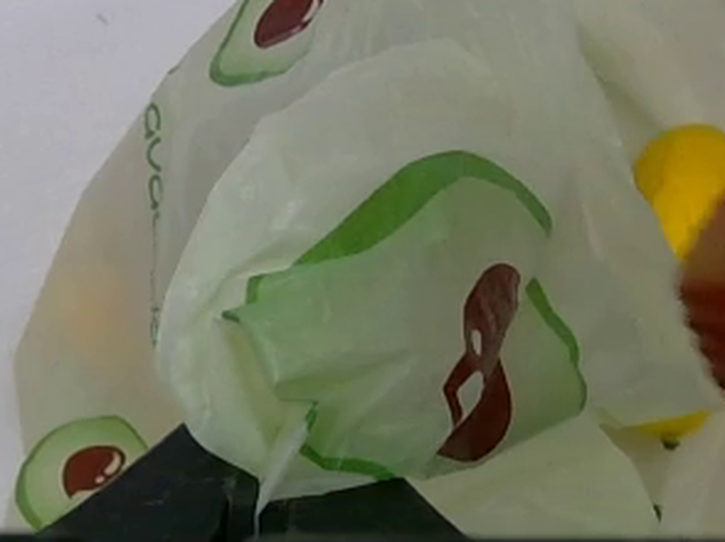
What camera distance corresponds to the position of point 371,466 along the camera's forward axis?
0.097m

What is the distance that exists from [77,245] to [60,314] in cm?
2.9

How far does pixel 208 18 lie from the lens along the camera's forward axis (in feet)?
1.374

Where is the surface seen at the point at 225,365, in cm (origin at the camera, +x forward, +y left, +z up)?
(9.9, 1.4, -1.0)

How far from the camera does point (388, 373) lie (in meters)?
0.105

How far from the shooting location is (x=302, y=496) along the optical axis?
88 mm

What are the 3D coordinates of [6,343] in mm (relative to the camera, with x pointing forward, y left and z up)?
(381, 143, -29)

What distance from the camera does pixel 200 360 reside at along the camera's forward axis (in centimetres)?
9.9

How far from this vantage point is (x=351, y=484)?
0.091 metres

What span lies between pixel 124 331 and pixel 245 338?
26.0cm

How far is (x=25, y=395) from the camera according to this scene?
372 millimetres

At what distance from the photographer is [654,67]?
1.274 feet
